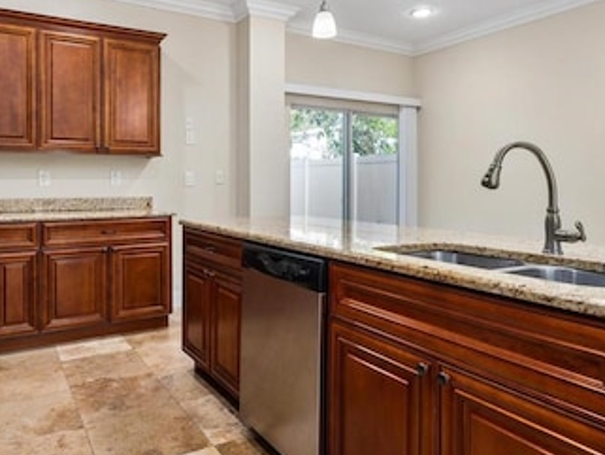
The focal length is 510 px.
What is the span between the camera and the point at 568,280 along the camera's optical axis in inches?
68.3

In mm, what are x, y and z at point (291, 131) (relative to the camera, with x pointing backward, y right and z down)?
(-5252, -138, -1014)

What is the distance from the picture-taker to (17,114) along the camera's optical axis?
132 inches

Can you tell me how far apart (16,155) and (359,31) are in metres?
3.55

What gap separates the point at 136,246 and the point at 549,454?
3082 mm

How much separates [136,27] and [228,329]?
113 inches

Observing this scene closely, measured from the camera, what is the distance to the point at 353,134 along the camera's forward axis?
18.5 ft

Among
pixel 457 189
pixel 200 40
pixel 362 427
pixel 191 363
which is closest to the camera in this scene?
pixel 362 427

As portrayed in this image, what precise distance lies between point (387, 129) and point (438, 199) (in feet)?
3.20

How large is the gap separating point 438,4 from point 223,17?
194 centimetres

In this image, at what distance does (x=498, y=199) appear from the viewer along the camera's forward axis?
5.17m

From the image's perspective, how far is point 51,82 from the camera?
3478 mm

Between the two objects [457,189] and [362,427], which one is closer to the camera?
[362,427]

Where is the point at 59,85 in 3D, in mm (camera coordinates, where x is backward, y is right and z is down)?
(-3511, -1777, -1033)

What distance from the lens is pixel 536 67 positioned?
15.5 feet

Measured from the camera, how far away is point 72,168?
3.89 meters

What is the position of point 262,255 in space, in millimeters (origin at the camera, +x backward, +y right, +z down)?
(-2131, -174, 111)

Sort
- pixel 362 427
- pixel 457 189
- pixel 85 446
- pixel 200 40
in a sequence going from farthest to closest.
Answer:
pixel 457 189 → pixel 200 40 → pixel 85 446 → pixel 362 427

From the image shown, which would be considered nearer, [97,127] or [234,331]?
[234,331]

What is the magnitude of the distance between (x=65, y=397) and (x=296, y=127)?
349 cm

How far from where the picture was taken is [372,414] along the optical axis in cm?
165

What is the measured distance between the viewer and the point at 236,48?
15.1 ft

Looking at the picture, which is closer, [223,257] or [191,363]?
[223,257]
